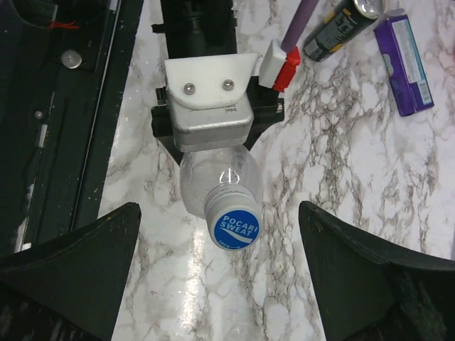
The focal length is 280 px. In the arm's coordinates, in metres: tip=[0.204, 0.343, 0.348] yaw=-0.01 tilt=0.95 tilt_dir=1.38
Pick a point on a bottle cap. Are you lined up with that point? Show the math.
Bottle cap: at (232, 212)
Spot straight below the gripper: (218, 208)
Error right in the image ~ 0.007 m
Error up in the image ~ -0.002 m
Image right, in the arm's axes = (cos(yaw), sin(yaw)) = (cos(-0.01), sin(-0.01)) = (1.000, -0.010)
Image up, in the arm's axes = (-sin(yaw), cos(yaw)) = (0.010, 1.000)
Move = error right * image right + error up * image up = 0.007 * (1.000, -0.010) + (-0.002) * (0.010, 1.000) = (0.007, -0.002) m
Target = tip + move = (0.204, 0.343) + (0.007, -0.002) = (0.211, 0.341) m
Length of the move = sqrt(0.007**2 + (-0.002)**2) = 0.007 m
Lined up (within 0.02 m)? 0.007 < 0.02, so yes
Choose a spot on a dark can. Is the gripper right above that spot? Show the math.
Dark can: at (352, 15)
Spot straight below the gripper: (218, 208)
Error right in the image ~ 0.237 m
Error up in the image ~ 0.255 m
Image right, in the arm's axes = (cos(yaw), sin(yaw)) = (cos(-0.01), sin(-0.01)) = (1.000, -0.010)
Image up, in the arm's axes = (-sin(yaw), cos(yaw)) = (0.010, 1.000)
Move = error right * image right + error up * image up = 0.237 * (1.000, -0.010) + 0.255 * (0.010, 1.000) = (0.240, 0.253) m
Target = tip + move = (0.204, 0.343) + (0.240, 0.253) = (0.444, 0.596) m
Length of the move = sqrt(0.240**2 + 0.253**2) = 0.349 m
Lined up (within 0.02 m)? 0.349 >= 0.02, so no
